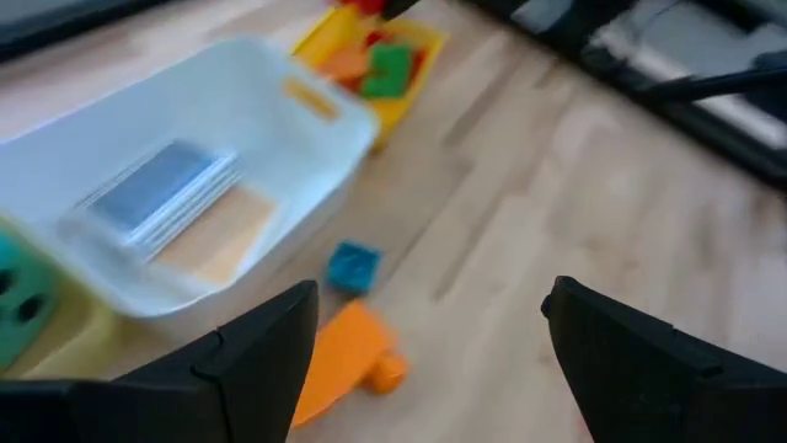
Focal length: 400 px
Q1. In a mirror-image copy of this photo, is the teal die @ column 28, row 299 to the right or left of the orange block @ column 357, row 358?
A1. Right.

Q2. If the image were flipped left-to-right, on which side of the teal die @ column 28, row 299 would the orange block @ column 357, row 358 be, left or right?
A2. Left.

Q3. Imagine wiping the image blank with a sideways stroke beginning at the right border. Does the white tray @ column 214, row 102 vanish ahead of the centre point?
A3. No.

